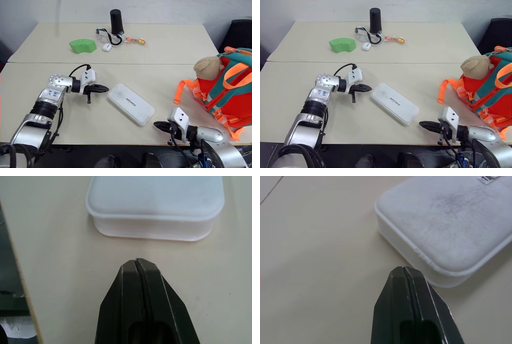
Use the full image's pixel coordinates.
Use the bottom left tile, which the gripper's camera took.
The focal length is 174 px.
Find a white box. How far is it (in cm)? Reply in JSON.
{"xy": [158, 187], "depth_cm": 10.2}
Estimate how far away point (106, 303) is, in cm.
6.6
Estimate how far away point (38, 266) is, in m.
0.120
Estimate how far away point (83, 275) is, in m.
0.111
